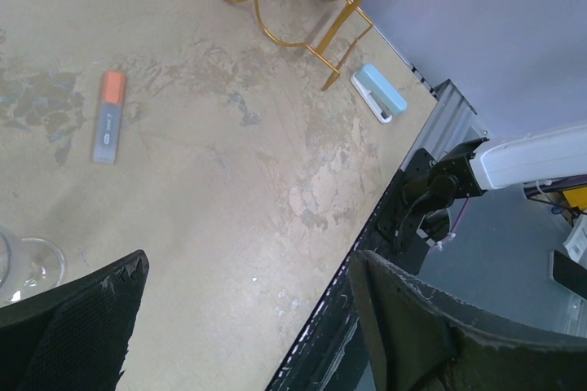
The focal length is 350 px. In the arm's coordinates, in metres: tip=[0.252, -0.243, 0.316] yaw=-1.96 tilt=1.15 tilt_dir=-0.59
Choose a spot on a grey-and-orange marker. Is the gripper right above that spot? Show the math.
Grey-and-orange marker: pixel (114, 77)
Spot straight below the gripper: (161, 283)
Offset right in the picture ≈ -0.082 m
Offset up in the picture ≈ 0.241 m
Picture right, in the arm's axes = (cos(yaw), sin(yaw)) = (cos(-1.96), sin(-1.96)) = (-0.379, -0.925)
Picture up, in the arm's axes = (-sin(yaw), cos(yaw)) = (0.925, -0.379)
Move = offset right × picture right + offset up × picture up = -0.082 × (-0.379, -0.925) + 0.241 × (0.925, -0.379) = (0.254, -0.015) m
Target = tip + move = (0.252, -0.243) + (0.254, -0.015) = (0.506, -0.258) m
Length of the move = √(0.254² + (-0.015)²) = 0.254 m
Lined up (within 0.02 m)? 0.254 ≥ 0.02, so no
